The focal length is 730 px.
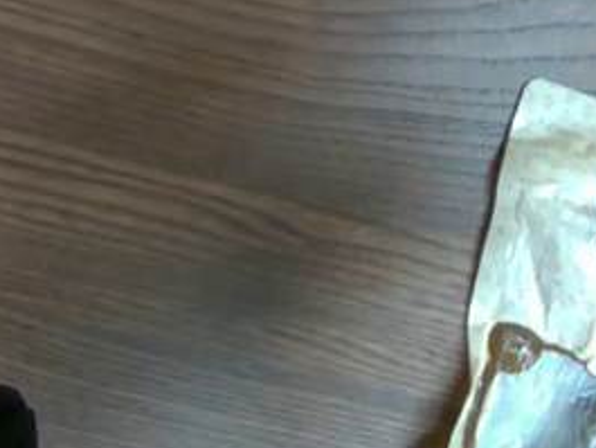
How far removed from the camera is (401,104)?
294 millimetres

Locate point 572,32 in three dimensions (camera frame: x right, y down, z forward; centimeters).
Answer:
(11.2, -7.8, 28.1)

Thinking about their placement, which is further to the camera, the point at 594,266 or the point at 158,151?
the point at 158,151

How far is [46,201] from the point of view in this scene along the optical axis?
0.316 meters

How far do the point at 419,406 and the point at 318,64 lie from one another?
15.2cm

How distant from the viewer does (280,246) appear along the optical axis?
31.0 centimetres

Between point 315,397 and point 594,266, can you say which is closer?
point 594,266

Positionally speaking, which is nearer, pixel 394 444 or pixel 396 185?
pixel 396 185

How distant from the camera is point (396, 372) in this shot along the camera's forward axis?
0.317 meters

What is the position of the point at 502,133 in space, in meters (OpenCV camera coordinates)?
(0.085, -0.037, 0.292)

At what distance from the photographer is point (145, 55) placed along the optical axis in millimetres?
300

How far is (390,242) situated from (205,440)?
118 mm

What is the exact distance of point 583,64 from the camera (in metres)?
0.283

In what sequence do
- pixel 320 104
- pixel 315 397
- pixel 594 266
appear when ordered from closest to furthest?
pixel 594 266
pixel 320 104
pixel 315 397

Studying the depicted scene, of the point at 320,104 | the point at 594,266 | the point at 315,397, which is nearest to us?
the point at 594,266

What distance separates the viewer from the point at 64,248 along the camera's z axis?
319 mm

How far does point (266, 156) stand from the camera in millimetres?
303

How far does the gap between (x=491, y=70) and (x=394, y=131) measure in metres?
0.047

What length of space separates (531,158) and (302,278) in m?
0.107

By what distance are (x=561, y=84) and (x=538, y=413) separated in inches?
5.36

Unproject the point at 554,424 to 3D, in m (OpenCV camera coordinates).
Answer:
(0.106, 0.083, 0.296)

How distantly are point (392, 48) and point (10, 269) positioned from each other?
18.1 cm

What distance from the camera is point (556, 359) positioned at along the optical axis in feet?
0.959
